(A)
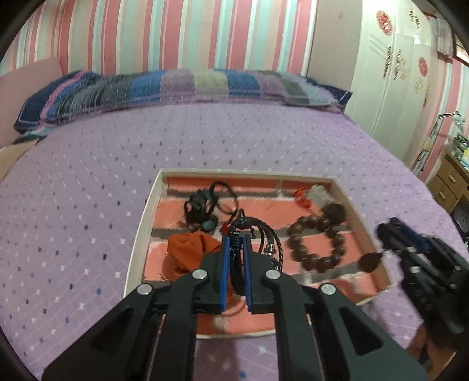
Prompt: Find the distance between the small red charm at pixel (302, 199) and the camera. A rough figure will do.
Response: Roughly 0.31 meters from the viewpoint.

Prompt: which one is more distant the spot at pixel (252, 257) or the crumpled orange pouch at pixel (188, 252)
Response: My answer is the crumpled orange pouch at pixel (188, 252).

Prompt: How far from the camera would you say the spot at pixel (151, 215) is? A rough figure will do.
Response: The depth is 0.24 meters.

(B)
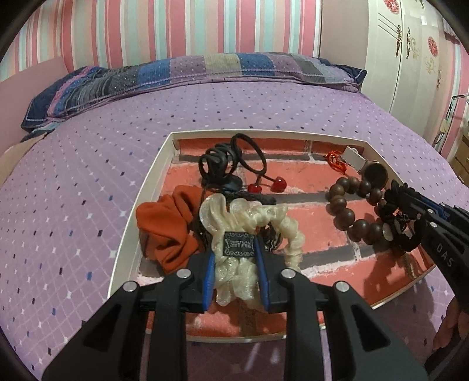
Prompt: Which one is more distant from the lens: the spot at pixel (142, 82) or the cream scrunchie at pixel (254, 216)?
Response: That would be the spot at pixel (142, 82).

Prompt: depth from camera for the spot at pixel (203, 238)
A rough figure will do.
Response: Somewhere near 0.12 meters.

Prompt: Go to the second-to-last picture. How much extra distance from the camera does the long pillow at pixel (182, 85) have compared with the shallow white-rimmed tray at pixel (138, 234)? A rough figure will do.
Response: Roughly 0.53 meters.

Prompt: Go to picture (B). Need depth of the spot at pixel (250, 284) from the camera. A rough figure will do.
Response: Somewhere near 0.09 meters.

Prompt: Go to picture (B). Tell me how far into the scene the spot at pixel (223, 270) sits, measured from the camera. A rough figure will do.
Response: Estimated at 0.09 meters.

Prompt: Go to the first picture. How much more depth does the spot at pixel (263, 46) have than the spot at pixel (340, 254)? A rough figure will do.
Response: 0.90 meters, approximately.

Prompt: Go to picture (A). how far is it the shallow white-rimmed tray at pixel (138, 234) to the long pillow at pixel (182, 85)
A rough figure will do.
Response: Best guess: 0.78 meters.

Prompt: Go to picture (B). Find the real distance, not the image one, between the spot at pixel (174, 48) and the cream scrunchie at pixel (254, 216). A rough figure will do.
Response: I'd say 1.51 meters.

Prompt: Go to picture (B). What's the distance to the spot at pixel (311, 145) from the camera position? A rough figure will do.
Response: Somewhere near 0.26 meters.

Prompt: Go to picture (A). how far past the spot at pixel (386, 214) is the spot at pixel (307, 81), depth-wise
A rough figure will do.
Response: by 0.81 meters

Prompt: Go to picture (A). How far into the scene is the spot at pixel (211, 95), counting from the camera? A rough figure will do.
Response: Maybe 0.76 meters.

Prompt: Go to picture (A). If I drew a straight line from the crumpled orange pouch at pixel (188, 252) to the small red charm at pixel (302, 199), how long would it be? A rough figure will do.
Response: Best guess: 0.23 meters.

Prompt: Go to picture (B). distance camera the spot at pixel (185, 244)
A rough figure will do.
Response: Roughly 0.12 meters from the viewpoint.

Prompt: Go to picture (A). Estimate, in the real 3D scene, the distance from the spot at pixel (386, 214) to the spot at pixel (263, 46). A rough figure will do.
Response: Somewhere around 1.49 meters.

